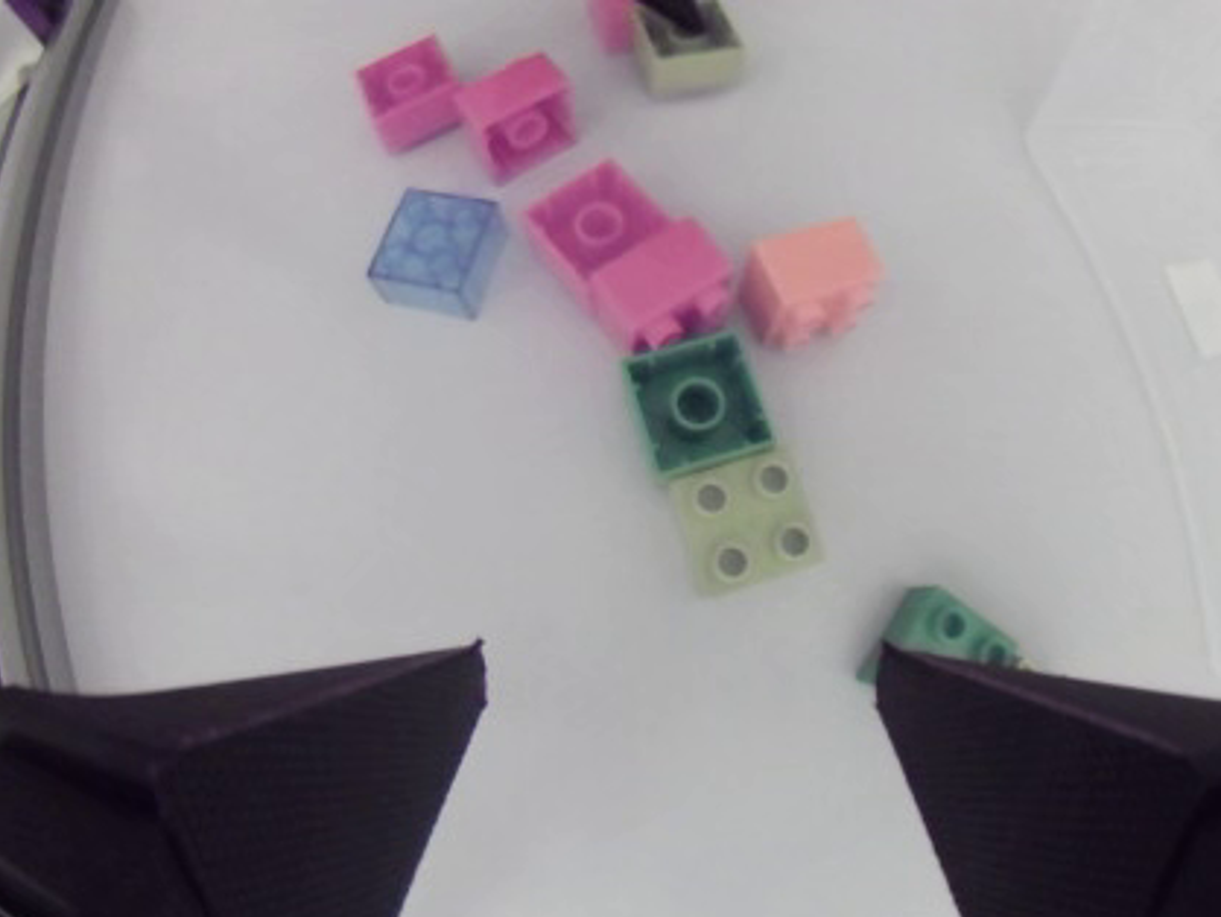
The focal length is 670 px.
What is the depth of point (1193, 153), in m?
0.225
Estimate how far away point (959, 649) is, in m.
0.166
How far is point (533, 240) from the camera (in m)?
0.190
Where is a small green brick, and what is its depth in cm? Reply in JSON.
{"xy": [693, 384], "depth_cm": 16.5}
